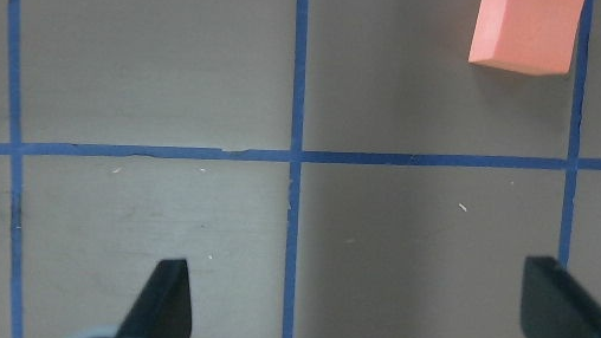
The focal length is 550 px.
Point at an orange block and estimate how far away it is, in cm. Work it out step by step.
Pixel: (527, 24)
Edge pixels: (478, 16), (575, 35)
Size in pixels = √((575 − 478)² + (35 − 16)²) = 99 px
Real size ≈ 7.7 cm
Depth = focal length × real size ÷ size in pixels = 550 × 7.7 ÷ 99 = 42.8 cm
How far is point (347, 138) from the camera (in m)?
0.475
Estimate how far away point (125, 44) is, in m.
0.464
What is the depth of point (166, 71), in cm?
46.7
